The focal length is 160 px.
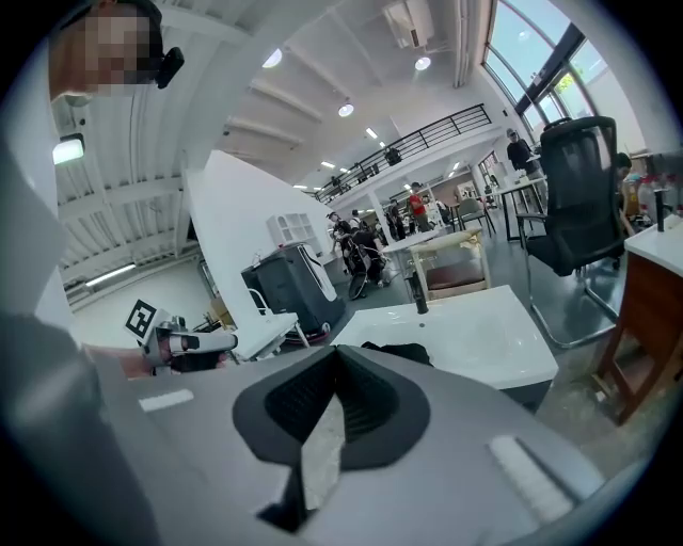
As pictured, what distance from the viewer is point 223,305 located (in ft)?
7.07

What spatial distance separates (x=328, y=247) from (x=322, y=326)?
2654mm

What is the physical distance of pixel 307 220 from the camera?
12.332 ft

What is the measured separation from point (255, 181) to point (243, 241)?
5.039ft

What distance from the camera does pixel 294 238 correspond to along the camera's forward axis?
324.3cm

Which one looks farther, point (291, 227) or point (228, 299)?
point (291, 227)

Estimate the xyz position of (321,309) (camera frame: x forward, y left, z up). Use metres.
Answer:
(1.765, 0.175, -0.455)

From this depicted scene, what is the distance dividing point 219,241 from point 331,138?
613.1cm

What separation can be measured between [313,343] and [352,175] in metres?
6.38

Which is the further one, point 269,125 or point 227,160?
point 269,125

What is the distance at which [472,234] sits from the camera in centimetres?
62.0

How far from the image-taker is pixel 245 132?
13.450 ft

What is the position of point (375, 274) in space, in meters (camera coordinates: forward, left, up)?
(2.499, -0.592, -0.088)

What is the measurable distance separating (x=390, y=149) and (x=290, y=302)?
635.2 centimetres

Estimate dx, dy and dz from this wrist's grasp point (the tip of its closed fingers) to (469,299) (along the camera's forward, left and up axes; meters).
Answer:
(0.412, -0.514, -0.064)

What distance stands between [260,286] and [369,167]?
19.830 ft

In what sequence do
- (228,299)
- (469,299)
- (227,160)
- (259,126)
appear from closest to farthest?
(469,299), (228,299), (227,160), (259,126)

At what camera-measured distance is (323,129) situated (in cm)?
511.1

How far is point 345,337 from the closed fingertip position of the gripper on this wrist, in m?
0.64

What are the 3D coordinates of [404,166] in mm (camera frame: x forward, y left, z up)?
(4764, -2309, 3495)

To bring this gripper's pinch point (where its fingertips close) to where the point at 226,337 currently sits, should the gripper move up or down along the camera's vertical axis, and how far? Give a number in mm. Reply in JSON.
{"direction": "down", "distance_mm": 53}

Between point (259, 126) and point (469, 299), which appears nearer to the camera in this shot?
point (469, 299)

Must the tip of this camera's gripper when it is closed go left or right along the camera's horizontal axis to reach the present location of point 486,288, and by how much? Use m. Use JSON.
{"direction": "right", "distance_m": 0.783}

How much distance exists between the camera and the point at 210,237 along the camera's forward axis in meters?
1.55

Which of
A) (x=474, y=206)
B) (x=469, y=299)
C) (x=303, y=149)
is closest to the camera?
(x=469, y=299)

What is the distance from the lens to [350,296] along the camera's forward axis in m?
2.52

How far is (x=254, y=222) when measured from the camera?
8.913 ft
